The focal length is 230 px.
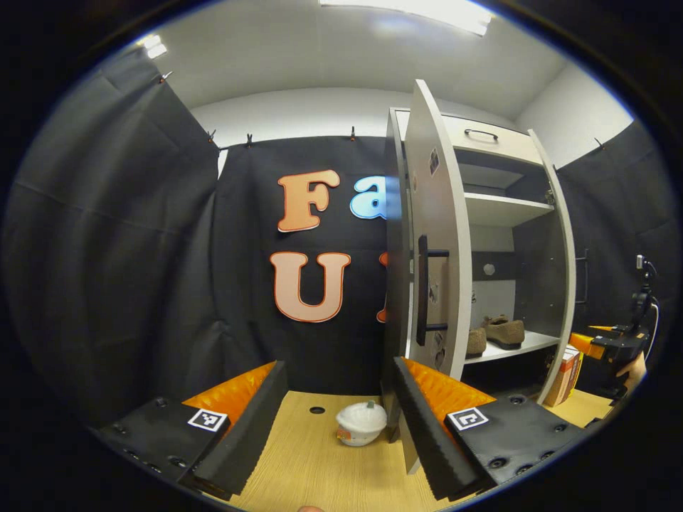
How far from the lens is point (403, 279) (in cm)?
49.5

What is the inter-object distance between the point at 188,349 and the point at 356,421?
2.125 feet

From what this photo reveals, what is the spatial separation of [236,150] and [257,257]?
0.725 metres

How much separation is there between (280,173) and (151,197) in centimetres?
63.3

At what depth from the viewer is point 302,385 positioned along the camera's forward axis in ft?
2.889

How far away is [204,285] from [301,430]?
71.0 cm

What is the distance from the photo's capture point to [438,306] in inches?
11.63

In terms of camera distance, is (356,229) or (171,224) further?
(356,229)

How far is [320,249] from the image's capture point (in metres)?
0.930

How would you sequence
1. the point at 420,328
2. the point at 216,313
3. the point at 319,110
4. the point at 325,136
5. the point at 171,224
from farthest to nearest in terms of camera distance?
the point at 319,110 → the point at 325,136 → the point at 216,313 → the point at 171,224 → the point at 420,328

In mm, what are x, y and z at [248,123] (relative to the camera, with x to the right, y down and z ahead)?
(-899, -1479, 1735)

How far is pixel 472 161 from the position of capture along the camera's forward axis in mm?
573

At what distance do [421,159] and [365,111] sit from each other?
1.829 m

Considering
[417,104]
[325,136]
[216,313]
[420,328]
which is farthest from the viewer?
[325,136]

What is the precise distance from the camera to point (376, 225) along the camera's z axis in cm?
92.5

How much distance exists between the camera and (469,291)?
225mm

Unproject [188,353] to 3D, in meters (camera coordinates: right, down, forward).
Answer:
(-0.569, 0.413, 0.634)

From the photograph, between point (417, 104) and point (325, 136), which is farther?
point (325, 136)

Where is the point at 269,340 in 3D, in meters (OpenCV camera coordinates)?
(-0.323, 0.433, 0.920)

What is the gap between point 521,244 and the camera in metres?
0.681

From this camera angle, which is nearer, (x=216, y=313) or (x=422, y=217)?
(x=422, y=217)

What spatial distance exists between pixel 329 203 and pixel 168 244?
677 millimetres

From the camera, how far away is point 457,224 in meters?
0.237
